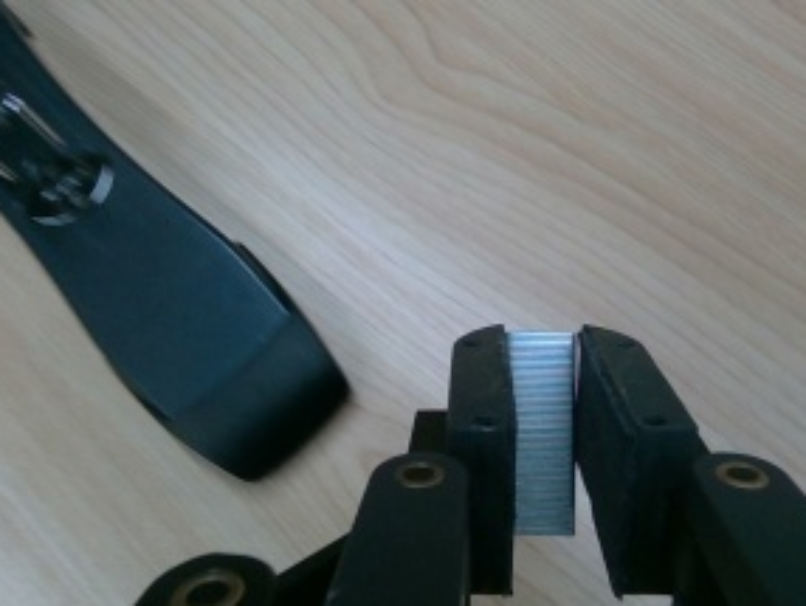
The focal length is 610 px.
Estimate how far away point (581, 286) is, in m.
0.191
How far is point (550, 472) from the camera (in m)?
0.104
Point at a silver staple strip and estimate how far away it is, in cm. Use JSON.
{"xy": [536, 348], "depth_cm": 10.8}
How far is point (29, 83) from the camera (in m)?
0.198
